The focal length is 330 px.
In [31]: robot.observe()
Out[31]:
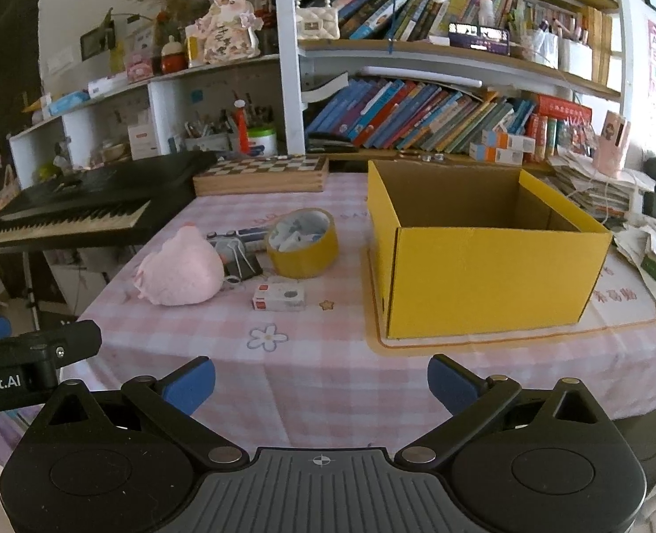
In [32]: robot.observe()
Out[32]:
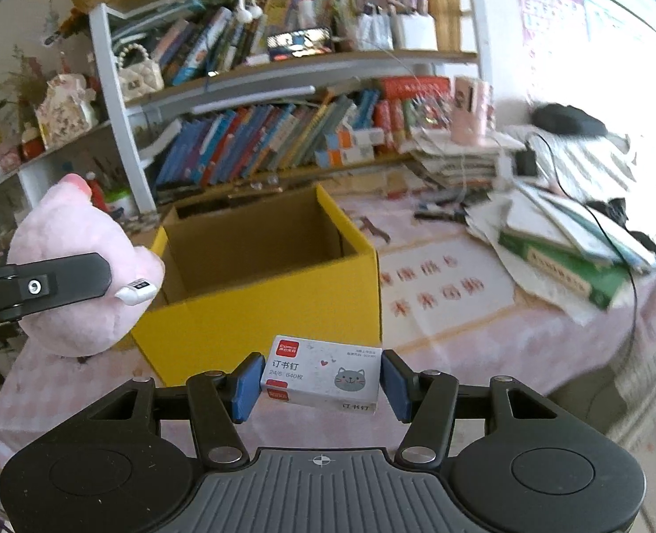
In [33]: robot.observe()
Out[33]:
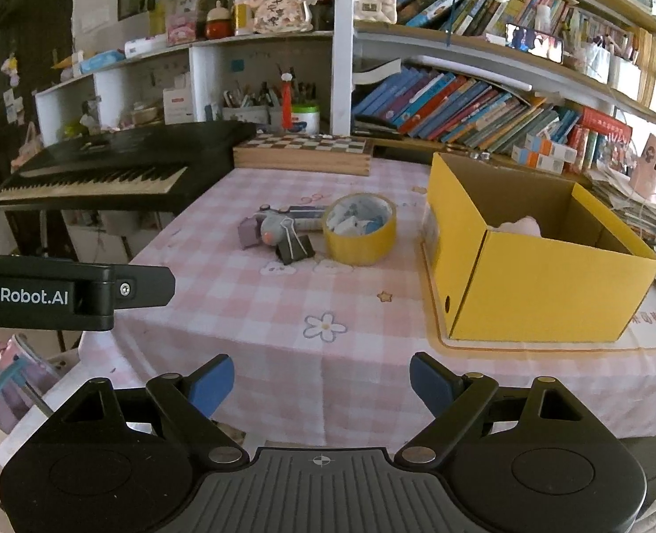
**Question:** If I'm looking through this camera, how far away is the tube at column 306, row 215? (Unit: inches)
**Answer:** 16.5

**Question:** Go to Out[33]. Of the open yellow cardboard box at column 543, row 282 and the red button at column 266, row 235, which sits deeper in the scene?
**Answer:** red button

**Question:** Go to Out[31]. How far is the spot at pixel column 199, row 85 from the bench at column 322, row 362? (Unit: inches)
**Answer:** 40.6

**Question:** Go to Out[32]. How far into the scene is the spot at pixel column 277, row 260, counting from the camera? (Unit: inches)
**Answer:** 19.4

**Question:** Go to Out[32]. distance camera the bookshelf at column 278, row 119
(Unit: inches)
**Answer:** 30.5

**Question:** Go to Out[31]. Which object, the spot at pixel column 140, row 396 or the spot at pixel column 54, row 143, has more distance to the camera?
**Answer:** spot at pixel column 54, row 143

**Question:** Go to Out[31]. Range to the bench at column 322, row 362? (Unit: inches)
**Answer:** 11.2

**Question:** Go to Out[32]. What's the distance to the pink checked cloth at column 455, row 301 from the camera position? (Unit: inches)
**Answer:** 15.3

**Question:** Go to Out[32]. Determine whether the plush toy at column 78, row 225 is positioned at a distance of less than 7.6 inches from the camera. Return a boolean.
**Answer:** True

